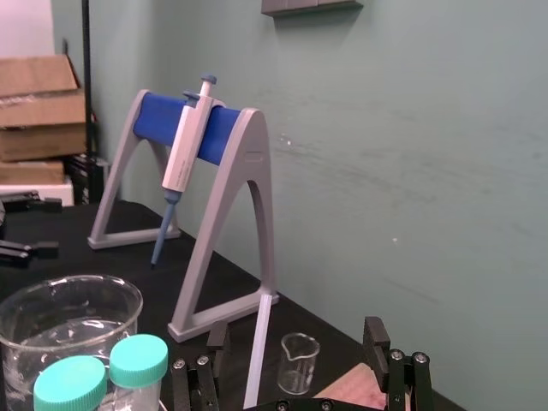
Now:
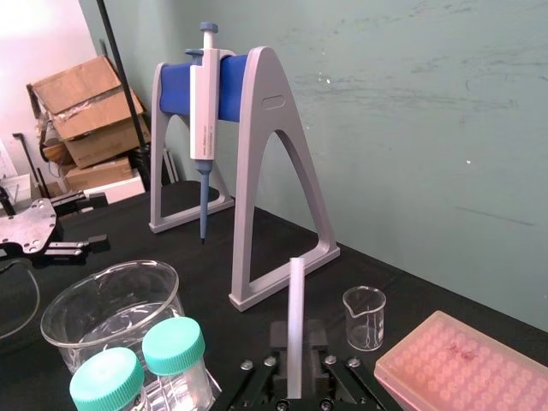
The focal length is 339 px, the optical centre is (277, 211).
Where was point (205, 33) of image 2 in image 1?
[204, 82]
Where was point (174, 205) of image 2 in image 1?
[116, 224]
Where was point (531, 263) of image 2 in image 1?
[431, 335]
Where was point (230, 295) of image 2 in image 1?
[170, 325]
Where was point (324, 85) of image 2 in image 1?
[284, 145]
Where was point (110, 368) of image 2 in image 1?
[78, 374]
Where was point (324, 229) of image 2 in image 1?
[269, 276]
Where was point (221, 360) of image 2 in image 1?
hidden
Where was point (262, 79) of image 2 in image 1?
[248, 135]
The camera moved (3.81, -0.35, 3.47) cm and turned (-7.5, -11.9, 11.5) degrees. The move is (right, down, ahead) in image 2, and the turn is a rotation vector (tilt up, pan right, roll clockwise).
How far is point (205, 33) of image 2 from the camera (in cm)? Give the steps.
In image 1: (204, 82)
Lens distortion: small
Corrected for the turn = (204, 82) rotated by (7.5, 11.9, -11.5) degrees = (244, 44)
Parallax in x = 244 - 205 = 39 px
Pixels from centre = 244 - 277 = -33 px
Depth = (focal length * move right - pixels from centre * move ahead) / parallax = (339 * 3.81 - (-33) * 3.47) / 39 = (1291.59 - (-114.51)) / 39 = 1406.1 / 39 = 36.1 cm
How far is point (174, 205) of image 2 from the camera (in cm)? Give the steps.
In image 1: (116, 224)
Lens distortion: small
Corrected for the turn = (116, 224) rotated by (7.5, 11.9, -11.5) degrees = (196, 203)
Parallax in x = 196 - 174 = 22 px
Pixels from centre = 196 - 277 = -81 px
Depth = (focal length * move right - pixels from centre * move ahead) / parallax = (339 * 3.81 - (-81) * 3.47) / 22 = (1291.59 - (-281.07)) / 22 = 1572.66 / 22 = 71.5 cm
